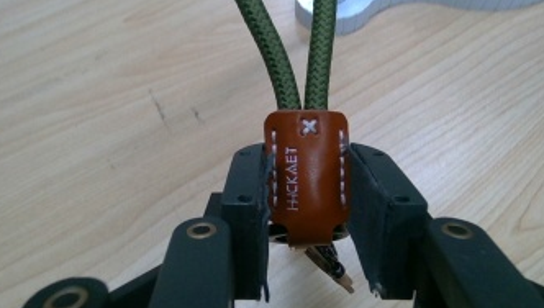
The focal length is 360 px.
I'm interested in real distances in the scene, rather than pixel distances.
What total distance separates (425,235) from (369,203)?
0.052ft

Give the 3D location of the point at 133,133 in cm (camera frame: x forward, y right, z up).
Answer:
(23.5, -9.2, 1.4)

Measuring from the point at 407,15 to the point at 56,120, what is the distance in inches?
10.54

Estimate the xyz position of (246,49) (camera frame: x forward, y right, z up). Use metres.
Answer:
(0.265, -0.019, 0.078)

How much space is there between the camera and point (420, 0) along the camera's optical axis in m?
0.279

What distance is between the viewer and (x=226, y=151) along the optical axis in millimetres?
225

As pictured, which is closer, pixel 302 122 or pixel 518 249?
pixel 302 122

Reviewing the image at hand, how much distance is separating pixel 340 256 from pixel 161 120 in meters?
0.144

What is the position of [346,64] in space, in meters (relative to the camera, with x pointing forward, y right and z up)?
(0.253, 0.053, 0.064)

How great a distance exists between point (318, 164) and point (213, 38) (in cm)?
20.4

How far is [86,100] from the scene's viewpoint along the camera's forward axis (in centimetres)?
25.1

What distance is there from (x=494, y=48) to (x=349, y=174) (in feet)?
0.713

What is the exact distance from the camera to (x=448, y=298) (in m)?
0.062

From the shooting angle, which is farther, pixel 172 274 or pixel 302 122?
pixel 302 122

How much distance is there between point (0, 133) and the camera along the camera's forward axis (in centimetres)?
24.2

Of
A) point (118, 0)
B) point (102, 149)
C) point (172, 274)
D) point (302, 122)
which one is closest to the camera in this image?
point (172, 274)

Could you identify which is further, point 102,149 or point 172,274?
point 102,149

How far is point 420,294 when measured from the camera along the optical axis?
75mm

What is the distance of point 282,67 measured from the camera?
11.2cm

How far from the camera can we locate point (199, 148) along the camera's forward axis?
0.745 ft

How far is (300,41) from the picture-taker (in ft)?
0.872

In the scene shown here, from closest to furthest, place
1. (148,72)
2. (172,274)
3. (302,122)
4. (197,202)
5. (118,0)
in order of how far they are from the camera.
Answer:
(172,274) < (302,122) < (197,202) < (148,72) < (118,0)

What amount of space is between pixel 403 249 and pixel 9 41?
13.33 inches
